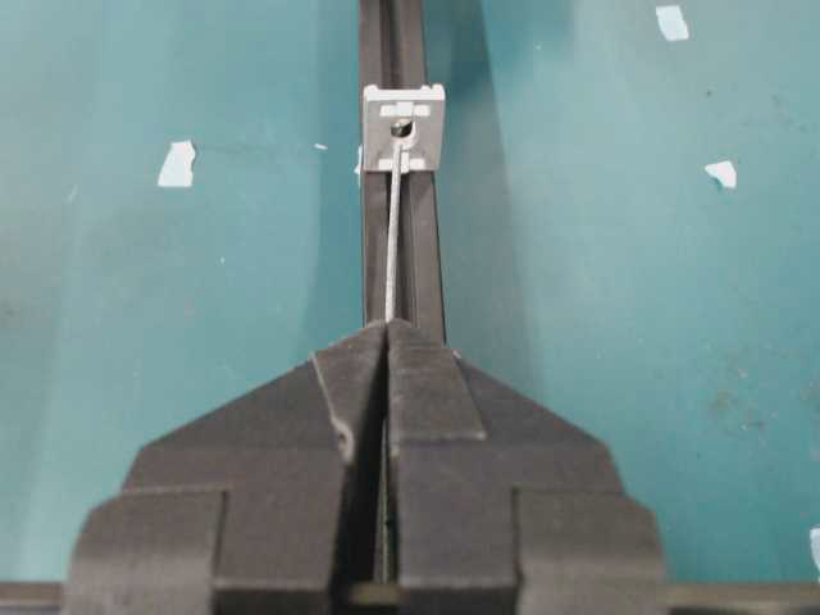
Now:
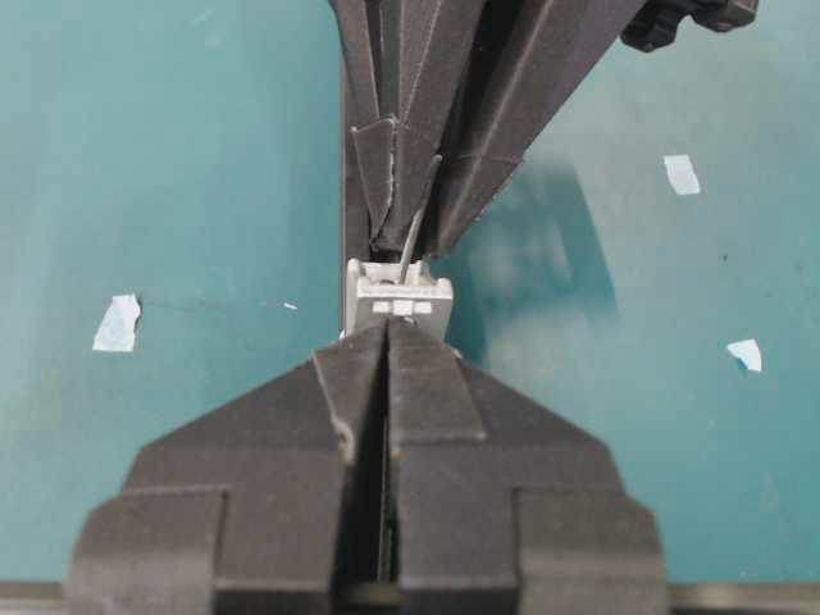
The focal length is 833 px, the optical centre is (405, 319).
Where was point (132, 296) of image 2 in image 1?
[188, 142]
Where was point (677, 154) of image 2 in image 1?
[668, 5]
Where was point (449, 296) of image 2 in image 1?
[442, 98]
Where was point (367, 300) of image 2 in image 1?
[375, 103]
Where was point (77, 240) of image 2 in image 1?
[138, 99]
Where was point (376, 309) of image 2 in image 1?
[383, 113]
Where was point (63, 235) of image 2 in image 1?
[126, 95]
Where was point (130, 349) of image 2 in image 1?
[189, 184]
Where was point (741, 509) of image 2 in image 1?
[708, 297]
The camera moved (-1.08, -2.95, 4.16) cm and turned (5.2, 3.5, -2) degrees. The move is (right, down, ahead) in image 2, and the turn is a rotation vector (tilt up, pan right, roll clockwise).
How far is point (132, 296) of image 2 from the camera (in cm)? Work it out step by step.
Match in image 1: (188, 142)
Lens distortion: small
Corrected for the turn = (188, 142) rotated by (-5.2, -3.5, 2) degrees = (142, 209)
Parallax in y = 209 - 296 = -87 px
Pixels from centre = 209 - 319 = -110 px
Depth = (focal length × move down - pixels from centre × move ahead) / parallax = (833 × (-2.95) - (-110) × 4.16) / (-87) = (-2457.35 - (-457.6)) / (-87) = -1999.75 / (-87) = 23.0 cm
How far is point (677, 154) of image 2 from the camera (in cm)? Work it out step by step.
Match in image 1: (668, 5)
Lens distortion: small
Corrected for the turn = (668, 5) rotated by (-5.2, -3.5, 2) degrees = (615, 101)
Parallax in x = 615 - 677 = -62 px
Pixels from centre = 615 - 405 = 210 px
Depth = (focal length × move right - pixels from centre × move ahead) / parallax = (833 × (-1.08) - 210 × 4.16) / (-62) = (-899.64 - 873.6) / (-62) = -1773.24 / (-62) = 28.6 cm
